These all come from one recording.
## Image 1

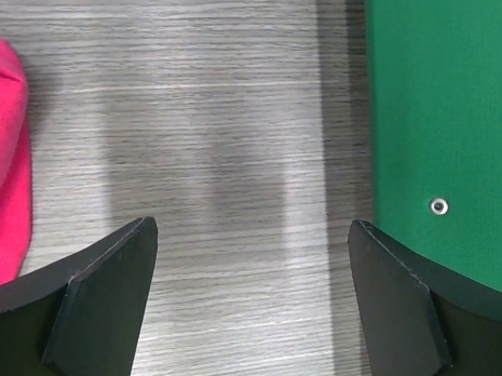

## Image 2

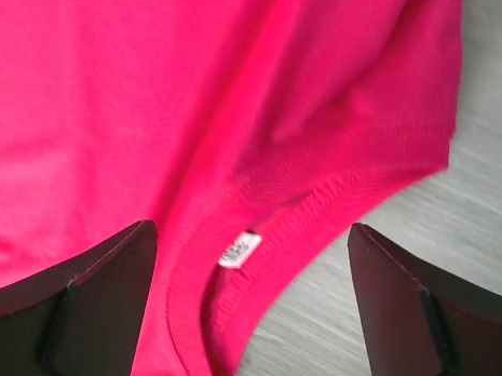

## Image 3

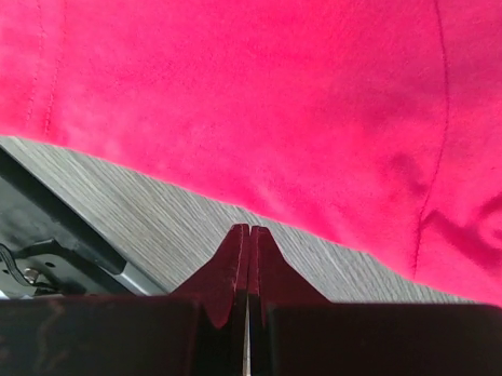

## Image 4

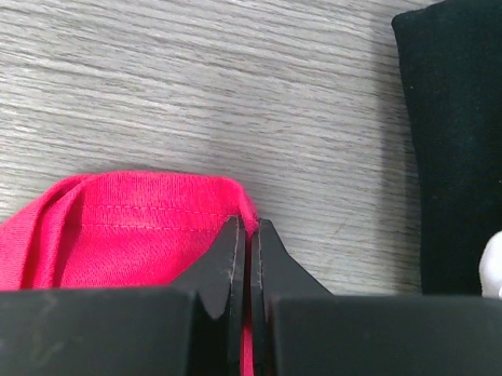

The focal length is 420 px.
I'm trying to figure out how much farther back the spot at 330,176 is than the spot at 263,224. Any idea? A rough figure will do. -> 0.02 meters
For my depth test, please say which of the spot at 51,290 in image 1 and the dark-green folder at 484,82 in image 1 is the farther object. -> The dark-green folder at 484,82 in image 1
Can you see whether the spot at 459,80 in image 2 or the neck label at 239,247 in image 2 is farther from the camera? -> The neck label at 239,247 in image 2
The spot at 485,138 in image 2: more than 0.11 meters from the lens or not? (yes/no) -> Yes
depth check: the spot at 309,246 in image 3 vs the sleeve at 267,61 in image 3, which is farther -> The spot at 309,246 in image 3
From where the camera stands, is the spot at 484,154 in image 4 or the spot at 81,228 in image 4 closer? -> The spot at 484,154 in image 4
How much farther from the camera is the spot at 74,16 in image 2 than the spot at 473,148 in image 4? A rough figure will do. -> 0.09 meters
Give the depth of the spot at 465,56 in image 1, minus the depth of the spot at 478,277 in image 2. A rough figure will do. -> -0.06 meters
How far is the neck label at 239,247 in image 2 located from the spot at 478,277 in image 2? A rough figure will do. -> 0.12 meters
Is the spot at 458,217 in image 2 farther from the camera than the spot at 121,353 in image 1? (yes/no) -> Yes
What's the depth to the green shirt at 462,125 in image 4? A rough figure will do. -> 0.12 meters
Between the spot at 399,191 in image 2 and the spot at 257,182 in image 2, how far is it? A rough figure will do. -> 0.07 meters
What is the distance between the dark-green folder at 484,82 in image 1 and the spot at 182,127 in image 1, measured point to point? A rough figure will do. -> 0.12 meters
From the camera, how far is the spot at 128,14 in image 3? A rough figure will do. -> 0.13 meters
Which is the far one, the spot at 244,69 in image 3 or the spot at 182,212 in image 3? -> The spot at 182,212 in image 3
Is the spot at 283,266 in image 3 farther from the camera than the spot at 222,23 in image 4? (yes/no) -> No
